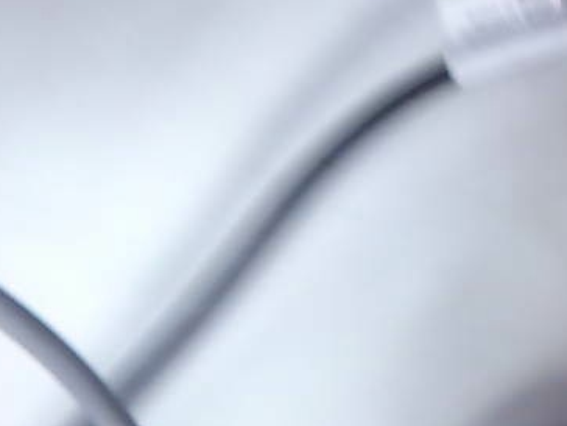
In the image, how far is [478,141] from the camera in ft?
0.61

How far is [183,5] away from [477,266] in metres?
0.10

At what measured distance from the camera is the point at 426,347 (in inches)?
7.65

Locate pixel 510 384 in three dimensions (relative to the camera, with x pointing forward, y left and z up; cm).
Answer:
(19.4, -6.0, -4.5)

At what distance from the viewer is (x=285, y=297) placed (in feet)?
0.64

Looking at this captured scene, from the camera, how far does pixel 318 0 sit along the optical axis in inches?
7.22

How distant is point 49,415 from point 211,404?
1.91 inches

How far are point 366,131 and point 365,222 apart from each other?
24mm

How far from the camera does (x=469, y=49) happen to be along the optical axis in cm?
16.3

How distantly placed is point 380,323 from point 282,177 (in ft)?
0.16

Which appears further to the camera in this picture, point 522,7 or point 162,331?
point 162,331

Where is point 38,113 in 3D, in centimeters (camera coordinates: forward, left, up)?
(19.3, 6.8, 2.8)

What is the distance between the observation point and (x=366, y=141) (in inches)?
7.38

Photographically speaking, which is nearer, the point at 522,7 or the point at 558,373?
the point at 522,7

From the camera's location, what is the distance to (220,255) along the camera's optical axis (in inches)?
7.68

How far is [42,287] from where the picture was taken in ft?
0.66

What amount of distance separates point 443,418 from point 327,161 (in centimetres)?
7.6

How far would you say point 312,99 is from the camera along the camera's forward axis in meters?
0.19

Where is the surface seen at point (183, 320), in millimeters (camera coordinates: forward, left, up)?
(199, 28, -30)

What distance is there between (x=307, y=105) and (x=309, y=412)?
0.277ft
